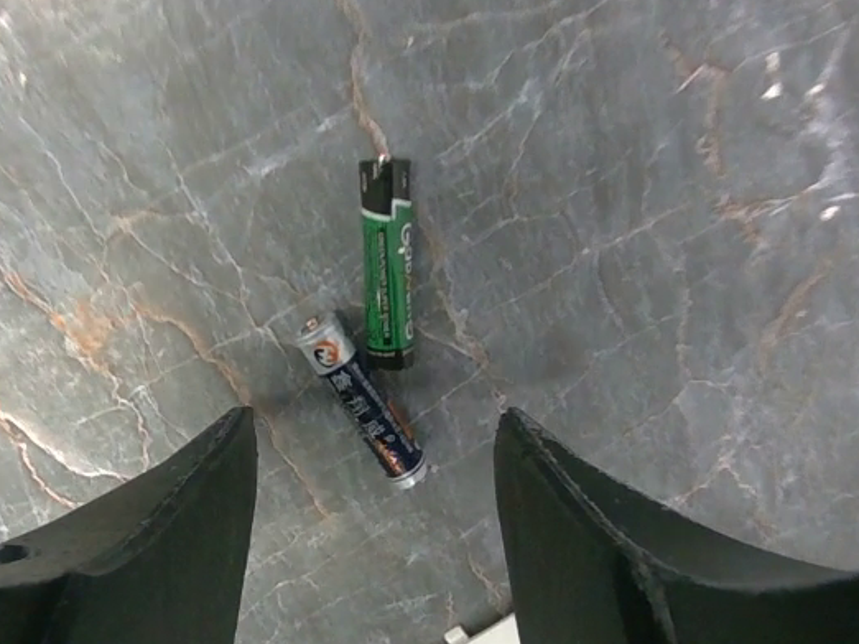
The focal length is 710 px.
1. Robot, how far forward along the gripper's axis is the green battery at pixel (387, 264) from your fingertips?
Approximately 0.7in
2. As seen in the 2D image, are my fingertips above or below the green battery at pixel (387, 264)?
Below
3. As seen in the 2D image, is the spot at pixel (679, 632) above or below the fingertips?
Below
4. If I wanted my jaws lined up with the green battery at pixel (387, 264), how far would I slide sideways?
Right by 0.1in
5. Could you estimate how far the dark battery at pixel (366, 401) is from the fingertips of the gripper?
Approximately 0.2in
